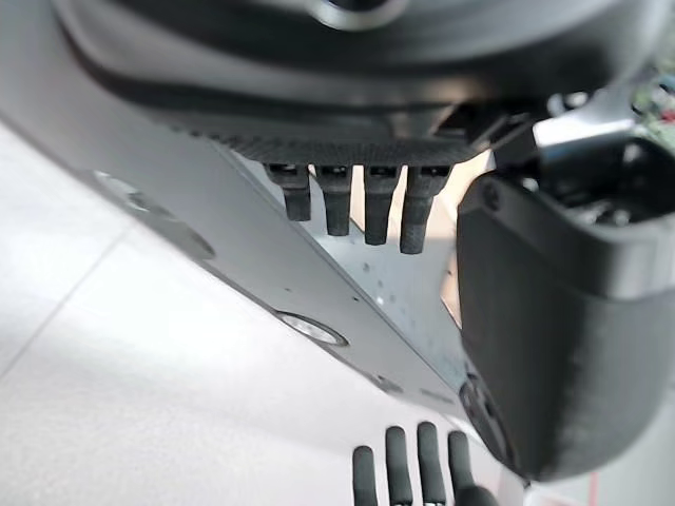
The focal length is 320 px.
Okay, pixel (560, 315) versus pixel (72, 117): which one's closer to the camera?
pixel (560, 315)
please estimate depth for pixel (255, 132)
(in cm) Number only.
6.4
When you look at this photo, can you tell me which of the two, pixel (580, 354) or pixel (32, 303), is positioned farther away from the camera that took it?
pixel (32, 303)
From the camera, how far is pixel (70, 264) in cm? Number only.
48.7
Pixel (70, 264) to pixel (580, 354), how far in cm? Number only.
63.9
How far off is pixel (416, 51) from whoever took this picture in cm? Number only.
4.7
